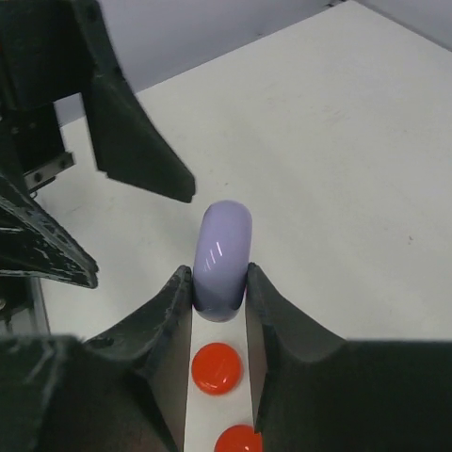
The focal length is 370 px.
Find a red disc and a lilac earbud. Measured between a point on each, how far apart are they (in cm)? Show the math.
Red disc: at (217, 369), depth ≈ 34.5 cm
Lilac earbud: at (225, 233), depth ≈ 13.2 cm
Difference in the image plane ≈ 13.2 cm
Depth difference = 34.5 − 13.2 = 21.3 cm
Distance = √(difference in the image plane² + depth difference²) = √(13.2² + 21.3²) = 25.1 cm
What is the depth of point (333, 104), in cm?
55.2
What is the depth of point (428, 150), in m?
0.474
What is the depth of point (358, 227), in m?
0.428
